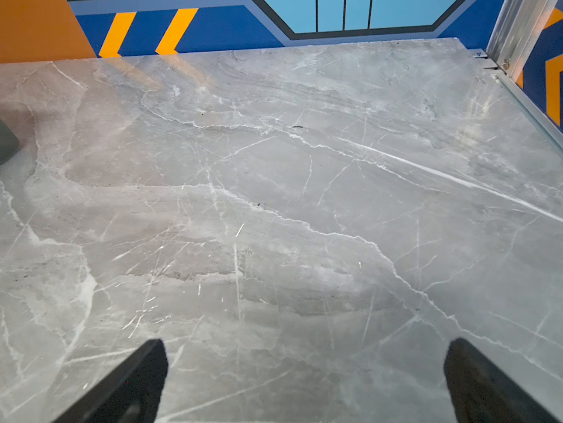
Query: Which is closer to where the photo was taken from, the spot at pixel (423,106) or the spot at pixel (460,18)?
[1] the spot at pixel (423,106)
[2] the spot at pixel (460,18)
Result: 1
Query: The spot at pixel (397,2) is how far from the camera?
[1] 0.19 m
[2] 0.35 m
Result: 2
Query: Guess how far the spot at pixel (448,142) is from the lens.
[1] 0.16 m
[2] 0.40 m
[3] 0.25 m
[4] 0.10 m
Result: 3
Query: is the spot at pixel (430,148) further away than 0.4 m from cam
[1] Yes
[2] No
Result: 2
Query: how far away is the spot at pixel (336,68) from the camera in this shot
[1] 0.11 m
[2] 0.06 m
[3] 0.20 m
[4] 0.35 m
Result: 4
